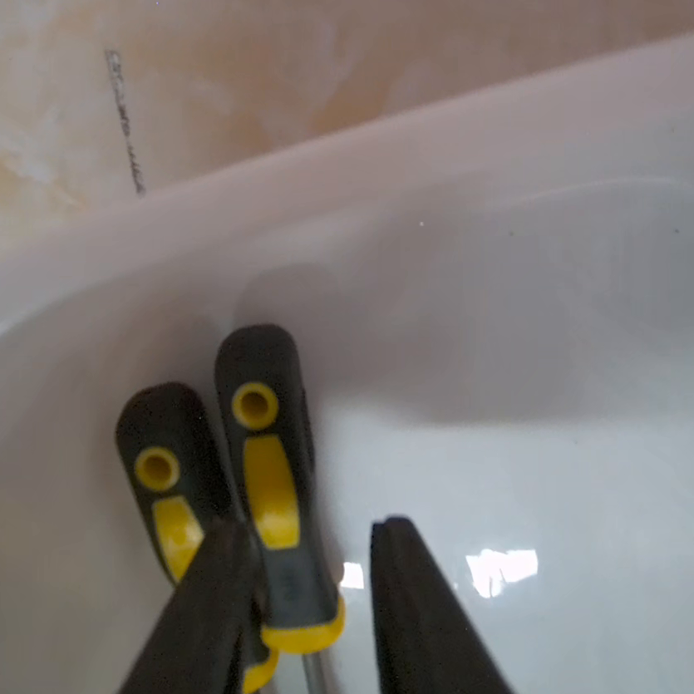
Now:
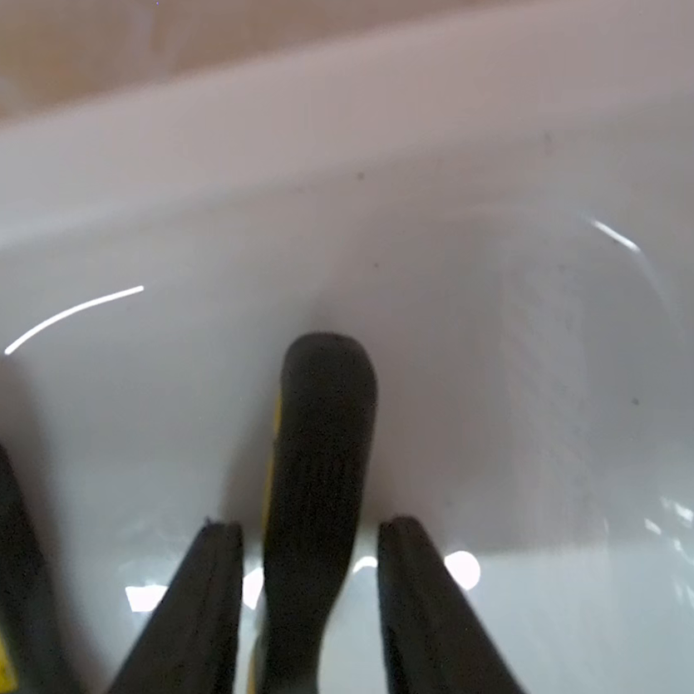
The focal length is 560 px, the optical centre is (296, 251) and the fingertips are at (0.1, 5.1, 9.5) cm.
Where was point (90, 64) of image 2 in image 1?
[282, 68]
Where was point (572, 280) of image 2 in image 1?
[688, 238]
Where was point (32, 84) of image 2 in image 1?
[234, 86]
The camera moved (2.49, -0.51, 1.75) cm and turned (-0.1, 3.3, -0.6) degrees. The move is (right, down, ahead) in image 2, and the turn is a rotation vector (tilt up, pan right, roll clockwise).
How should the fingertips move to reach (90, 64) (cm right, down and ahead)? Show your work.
In image 1: (282, 68)
Lens distortion: small
Without the rotation = (282, 68) rotated by (0.1, -3.3, 0.6) degrees = (252, 66)
Shift in x = 252 − 90 = 162 px
Pixels from centre = 252 − 296 = -44 px
Depth = (focal length × move right − pixels from centre × move ahead) ÷ shift = (560 × 2.49 − (-44) × 1.75) ÷ 162 = (1394.4 − (-77)) ÷ 162 = 1471.4 ÷ 162 = 9.1 cm
Right of the camera ≈ -3.3 cm
Down from the camera ≈ -2.8 cm
Offset = (right, down, depth) − fingertips = (-3.3, -2.8, 9.1) − (0.1, 5.1, 9.5) = (-3.4, -7.9, -0.4) cm
Would closing now pinch that exact spot? no
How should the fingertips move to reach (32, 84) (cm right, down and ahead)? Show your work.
In image 1: (234, 86)
Lens distortion: small
Without the rotation = (234, 86) rotated by (0.1, -3.3, 0.6) degrees = (203, 83)
Shift in x = 203 − 32 = 171 px
Pixels from centre = 203 − 296 = -93 px
Depth = (focal length × move right − pixels from centre × move ahead) ÷ shift = (560 × 2.49 − (-93) × 1.75) ÷ 171 = (1394.4 − (-162.75)) ÷ 171 = 1557.15 ÷ 171 = 9.1 cm
Right of the camera ≈ -4.3 cm
Down from the camera ≈ -2.5 cm
Offset = (right, down, depth) − fingertips = (-4.3, -2.5, 9.1) − (0.1, 5.1, 9.5) = (-4.4, -7.6, -0.4) cm
Would closing now pinch that exact spot? no
